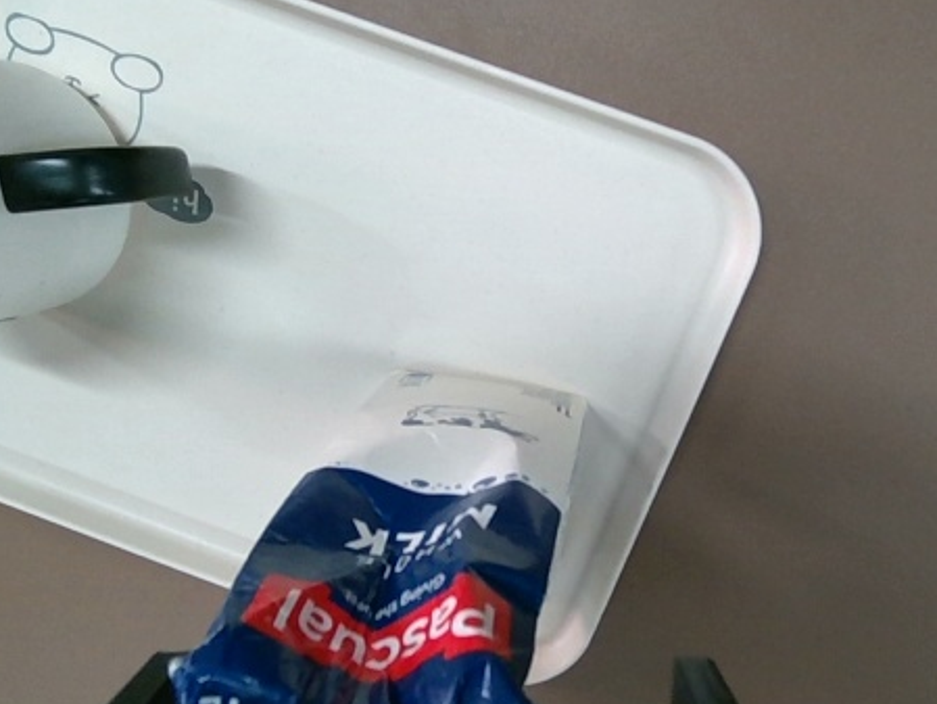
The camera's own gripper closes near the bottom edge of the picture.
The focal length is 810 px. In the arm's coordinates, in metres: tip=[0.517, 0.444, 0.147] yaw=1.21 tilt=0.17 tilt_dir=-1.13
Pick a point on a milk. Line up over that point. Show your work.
Milk: at (399, 673)
Where the gripper would land: (442, 677)
Offset right in the picture ≈ -0.003 m
Offset up in the picture ≈ 0.014 m
Picture right, in the arm's axes = (cos(yaw), sin(yaw)) = (cos(1.21), sin(1.21)) = (0.353, 0.936)
Picture up, in the arm's axes = (-sin(yaw), cos(yaw)) = (-0.936, 0.353)
Move = offset right * picture right + offset up * picture up = -0.003 * (0.353, 0.936) + 0.014 * (-0.936, 0.353) = (-0.014, 0.002) m
Target = tip + move = (0.517, 0.444) + (-0.014, 0.002) = (0.503, 0.446) m
Distance to move = sqrt((-0.014)^2 + 0.002^2) = 0.014 m
Lined up already (within 0.02 m)? 0.014 < 0.02, so yes
